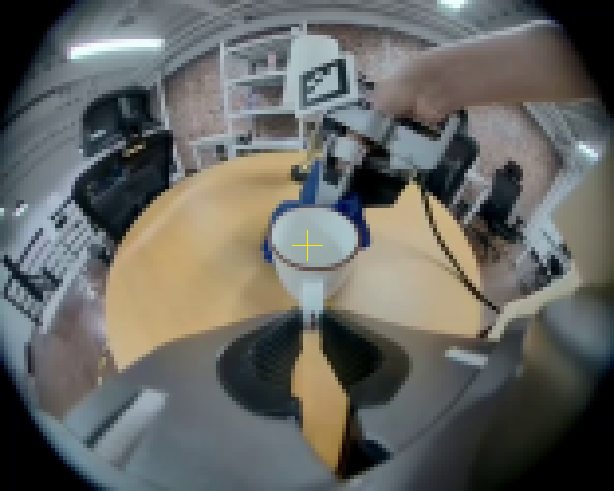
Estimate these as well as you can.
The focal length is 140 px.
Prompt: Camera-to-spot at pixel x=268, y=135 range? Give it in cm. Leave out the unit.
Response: 191.1

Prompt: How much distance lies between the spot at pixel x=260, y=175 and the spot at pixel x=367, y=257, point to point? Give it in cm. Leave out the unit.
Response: 42.4

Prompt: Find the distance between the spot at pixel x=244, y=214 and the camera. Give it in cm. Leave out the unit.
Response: 29.3

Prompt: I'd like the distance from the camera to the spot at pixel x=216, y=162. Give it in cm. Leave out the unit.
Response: 228.6

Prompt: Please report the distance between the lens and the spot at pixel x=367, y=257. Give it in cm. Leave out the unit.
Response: 22.0

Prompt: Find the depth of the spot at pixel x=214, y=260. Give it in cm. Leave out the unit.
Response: 20.8

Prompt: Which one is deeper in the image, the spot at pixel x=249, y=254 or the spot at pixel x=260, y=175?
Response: spot at pixel x=260, y=175

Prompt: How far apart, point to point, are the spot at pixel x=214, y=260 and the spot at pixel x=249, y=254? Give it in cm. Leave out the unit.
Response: 6.0

